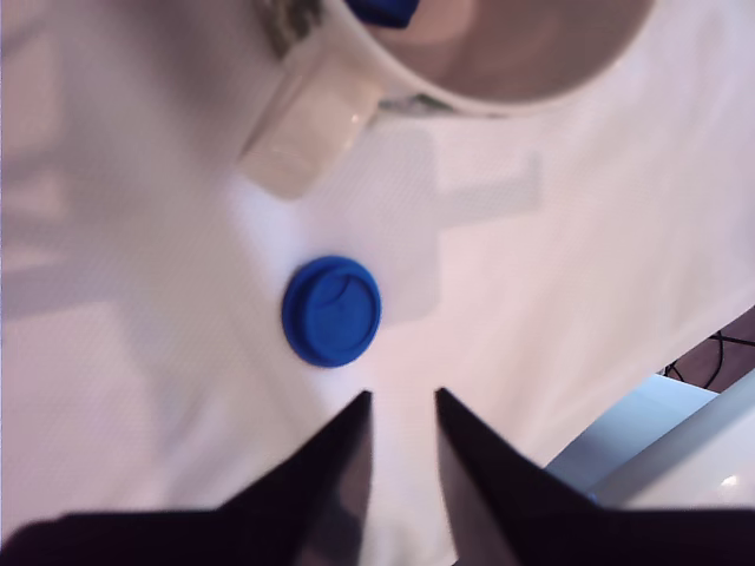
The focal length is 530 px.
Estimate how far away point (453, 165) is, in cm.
22.4
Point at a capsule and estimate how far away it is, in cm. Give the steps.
Position in the image: (332, 310)
Edges: (331, 256), (331, 367)
Size in pixels = 367 - 256 = 111 px
Actual size: about 4.4 cm
Depth = focal length * actual size / size in pixels = 530 * 4.4 / 111 = 21.0 cm
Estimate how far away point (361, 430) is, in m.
0.110
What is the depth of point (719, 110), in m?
0.277
